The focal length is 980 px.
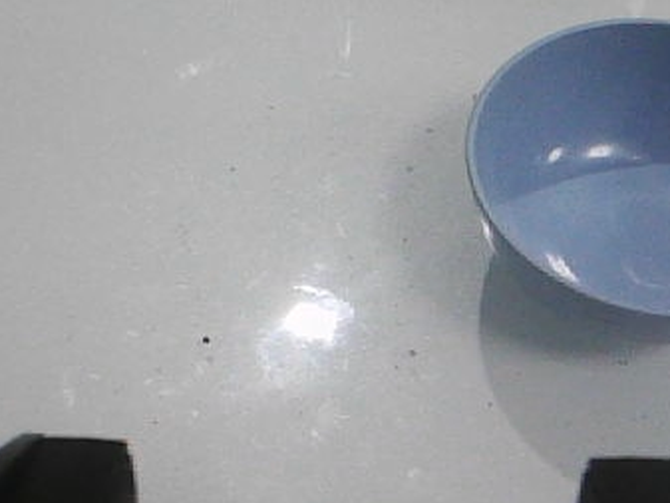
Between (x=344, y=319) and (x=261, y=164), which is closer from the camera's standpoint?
(x=344, y=319)

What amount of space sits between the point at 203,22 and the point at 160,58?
2.9cm

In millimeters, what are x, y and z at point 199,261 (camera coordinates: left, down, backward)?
(53, 4, -385)

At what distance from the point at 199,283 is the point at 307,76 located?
0.12 meters

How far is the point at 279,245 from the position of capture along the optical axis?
388mm

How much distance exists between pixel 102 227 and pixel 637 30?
0.22 metres

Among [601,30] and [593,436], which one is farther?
[601,30]

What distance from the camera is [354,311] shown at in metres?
0.37

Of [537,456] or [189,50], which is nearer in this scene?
[537,456]

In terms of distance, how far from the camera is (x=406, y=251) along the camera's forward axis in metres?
0.38

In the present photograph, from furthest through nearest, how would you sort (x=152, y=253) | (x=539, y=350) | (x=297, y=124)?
(x=297, y=124), (x=152, y=253), (x=539, y=350)

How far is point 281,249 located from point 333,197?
3.2 cm

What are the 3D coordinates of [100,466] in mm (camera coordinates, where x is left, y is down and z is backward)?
(26, 24, -109)

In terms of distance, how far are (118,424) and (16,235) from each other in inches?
3.80

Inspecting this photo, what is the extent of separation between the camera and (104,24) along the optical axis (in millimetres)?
462

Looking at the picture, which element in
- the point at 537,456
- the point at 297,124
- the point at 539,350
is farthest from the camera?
the point at 297,124

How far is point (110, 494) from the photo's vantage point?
0.345 ft

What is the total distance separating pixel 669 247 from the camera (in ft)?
1.24

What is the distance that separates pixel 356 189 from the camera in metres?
0.40

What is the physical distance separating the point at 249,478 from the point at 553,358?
11.8 cm

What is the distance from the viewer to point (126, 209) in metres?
0.40

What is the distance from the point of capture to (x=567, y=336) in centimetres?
36.0

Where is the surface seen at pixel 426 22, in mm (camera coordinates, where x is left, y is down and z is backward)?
(-42, -105, -455)
